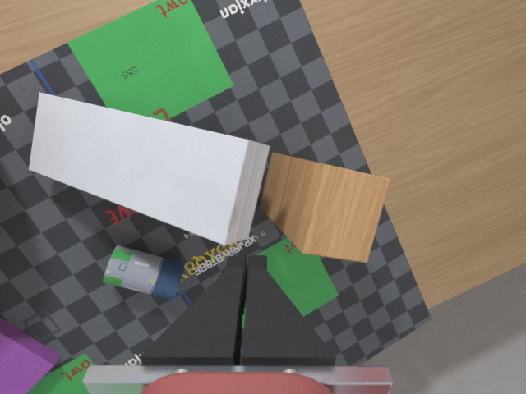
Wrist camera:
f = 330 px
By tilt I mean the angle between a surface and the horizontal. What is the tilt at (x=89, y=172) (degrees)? 38 deg
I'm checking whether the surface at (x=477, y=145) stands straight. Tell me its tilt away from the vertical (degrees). 90 deg
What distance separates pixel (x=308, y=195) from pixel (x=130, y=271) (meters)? 0.17 m
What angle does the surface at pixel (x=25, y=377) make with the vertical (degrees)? 90 deg
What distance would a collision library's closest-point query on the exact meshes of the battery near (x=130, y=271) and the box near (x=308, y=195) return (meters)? 0.09 m
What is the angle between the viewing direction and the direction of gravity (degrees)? 16 deg
